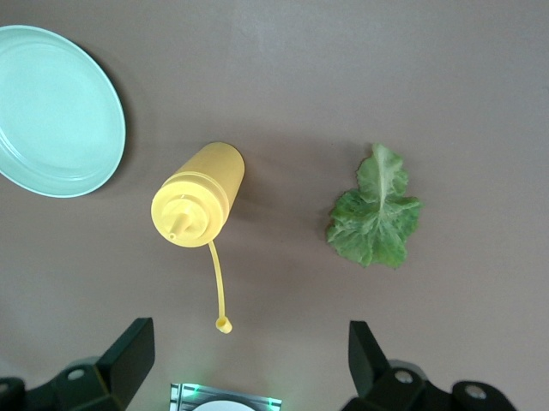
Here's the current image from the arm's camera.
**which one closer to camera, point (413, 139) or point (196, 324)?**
point (413, 139)

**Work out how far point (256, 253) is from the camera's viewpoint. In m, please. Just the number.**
0.476

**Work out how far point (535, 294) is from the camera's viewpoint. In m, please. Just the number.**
0.477

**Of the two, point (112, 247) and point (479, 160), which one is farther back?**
point (112, 247)

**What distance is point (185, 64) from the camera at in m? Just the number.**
0.386

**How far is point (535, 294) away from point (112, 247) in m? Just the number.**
0.619

